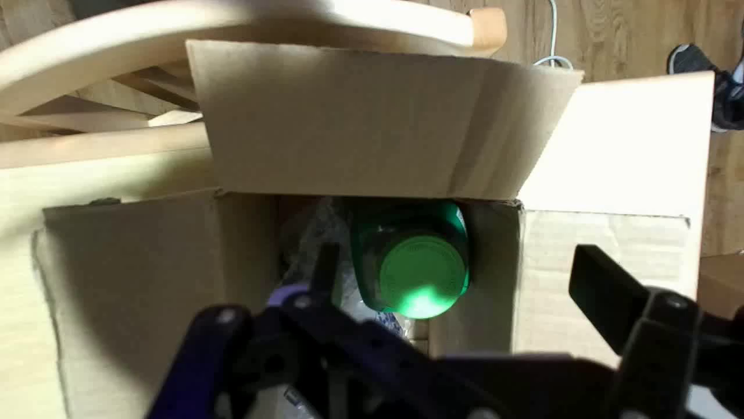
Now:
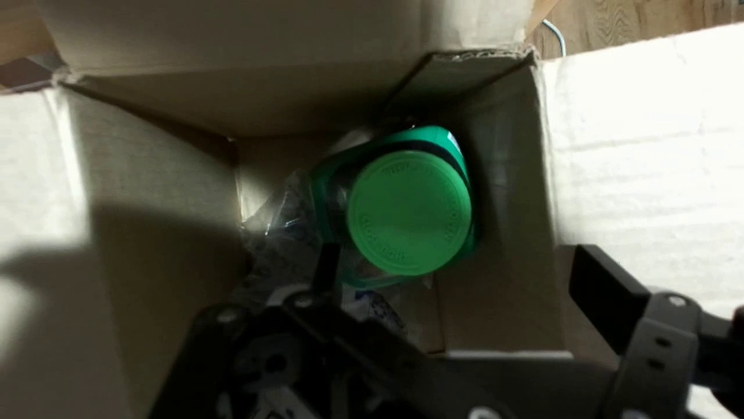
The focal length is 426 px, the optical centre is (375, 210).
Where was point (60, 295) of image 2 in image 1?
[109, 334]
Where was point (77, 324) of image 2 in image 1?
[121, 351]
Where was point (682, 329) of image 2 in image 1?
on the gripper
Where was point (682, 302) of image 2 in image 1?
on the gripper
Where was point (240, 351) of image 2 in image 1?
on the gripper
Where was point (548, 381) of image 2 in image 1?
on the gripper
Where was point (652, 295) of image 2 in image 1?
on the gripper
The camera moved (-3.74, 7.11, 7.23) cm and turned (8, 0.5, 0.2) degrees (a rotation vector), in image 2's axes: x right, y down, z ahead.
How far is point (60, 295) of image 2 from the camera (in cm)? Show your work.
Same point in image 1: (109, 334)
Lens distortion: small
With the camera's turn undone = (109, 334) rotated by (-8, -0.5, -0.2) degrees = (90, 404)
Shift in y = 404 - 295 = 109 px
Pixels from centre = 404 - 210 = 194 px
Depth = (focal length * move down - pixels from centre * move ahead) / shift = (426 * 7.11 - 194 * 7.23) / 109 = (3028.86 - 1402.62) / 109 = 1626.24 / 109 = 14.9 cm
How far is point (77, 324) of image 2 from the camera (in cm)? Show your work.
Same point in image 1: (121, 351)
Lens distortion: small
With the camera's turn undone = (121, 351) rotated by (-8, -0.5, -0.2) degrees = (101, 423)
Shift in y = 423 - 324 = 99 px
Pixels from centre = 423 - 210 = 213 px
Depth = (focal length * move down - pixels from centre * move ahead) / shift = (426 * 7.11 - 213 * 7.23) / 99 = (3028.86 - 1539.99) / 99 = 1488.87 / 99 = 15.0 cm
